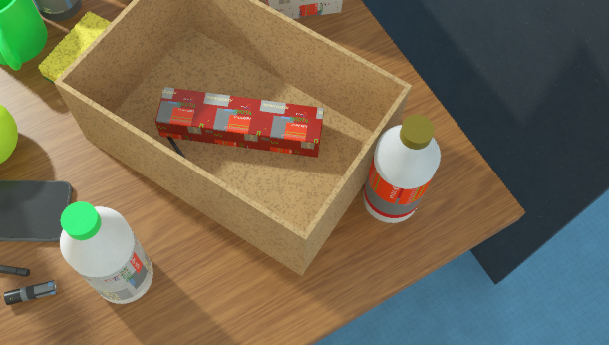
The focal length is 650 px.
Can you tell how far the bottle at (401, 170) is from the camera? Reply in plain English.
=> The distance between the lens and the bottle at (401, 170) is 24.4 in.
Looking at this photo, what's the depth of the spot at pixel (77, 41)? Reply in plain English.
=> Along the camera's viewing axis, the spot at pixel (77, 41) is 31.0 in out.
Distance of the spot at pixel (480, 297) from the lens? Reply in plain English.
=> The camera sees the spot at pixel (480, 297) at a depth of 55.0 in.
If I'm looking through this camera, how far away is the spot at pixel (99, 117)? Reply in plain English.
=> The camera depth at the spot at pixel (99, 117) is 25.9 in.
